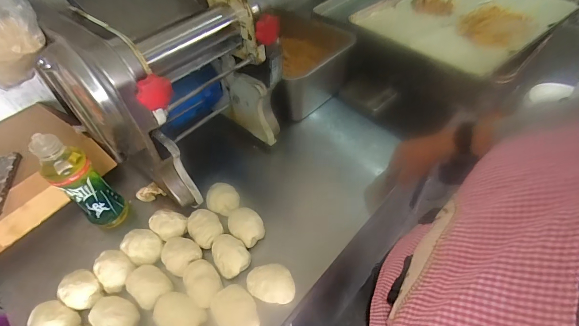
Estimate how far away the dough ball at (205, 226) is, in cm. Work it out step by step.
Edges: (191, 213), (218, 235)
Real size ≈ 6.7 cm
Size in pixels = sqrt((218 - 191)^2 + (235 - 213)^2) = 35 px
Focal length ≈ 300 px
Distance from the camera = focal length * real size / size in pixels = 300 * 6.7 / 35 = 57.4 cm
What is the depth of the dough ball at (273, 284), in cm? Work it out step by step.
Edges: (246, 284), (295, 284)
Real size ≈ 8.0 cm
Size in pixels = 295 - 246 = 49 px
Distance from the camera = focal length * real size / size in pixels = 300 * 8.0 / 49 = 49.0 cm
